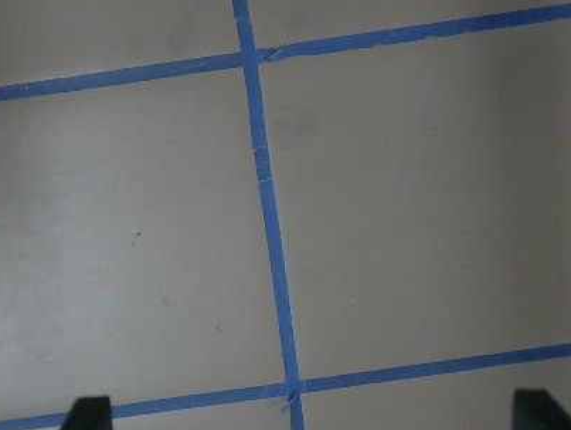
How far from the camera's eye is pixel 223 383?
0.486 m

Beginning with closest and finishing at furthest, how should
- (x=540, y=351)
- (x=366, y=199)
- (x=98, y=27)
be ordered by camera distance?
(x=98, y=27)
(x=366, y=199)
(x=540, y=351)

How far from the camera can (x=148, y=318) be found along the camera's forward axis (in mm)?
473

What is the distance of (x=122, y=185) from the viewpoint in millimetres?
450

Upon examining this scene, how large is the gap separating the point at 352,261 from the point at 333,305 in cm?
3.5

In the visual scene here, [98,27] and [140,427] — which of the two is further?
[140,427]

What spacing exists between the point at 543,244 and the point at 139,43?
12.37 inches

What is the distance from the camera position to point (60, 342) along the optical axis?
474mm

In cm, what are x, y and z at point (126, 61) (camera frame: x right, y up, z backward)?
(-10.7, 10.3, -43.2)

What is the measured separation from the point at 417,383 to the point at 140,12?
32.8 centimetres

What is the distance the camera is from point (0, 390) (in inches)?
18.92

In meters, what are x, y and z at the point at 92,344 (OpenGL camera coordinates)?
(-0.139, -0.093, -0.475)

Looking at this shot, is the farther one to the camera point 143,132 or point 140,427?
point 140,427

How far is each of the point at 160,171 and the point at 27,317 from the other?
0.144 meters

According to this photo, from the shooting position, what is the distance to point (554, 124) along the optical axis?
45.3 centimetres

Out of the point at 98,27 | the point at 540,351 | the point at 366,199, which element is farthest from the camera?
the point at 540,351

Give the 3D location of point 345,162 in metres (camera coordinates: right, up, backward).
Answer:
(0.041, 0.036, -0.453)

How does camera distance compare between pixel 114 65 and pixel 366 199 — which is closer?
pixel 114 65

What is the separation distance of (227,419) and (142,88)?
9.74 inches

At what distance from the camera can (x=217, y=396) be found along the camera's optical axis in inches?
19.22

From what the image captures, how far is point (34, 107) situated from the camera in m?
0.435

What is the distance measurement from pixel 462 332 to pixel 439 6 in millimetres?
231

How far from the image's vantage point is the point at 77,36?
426 mm
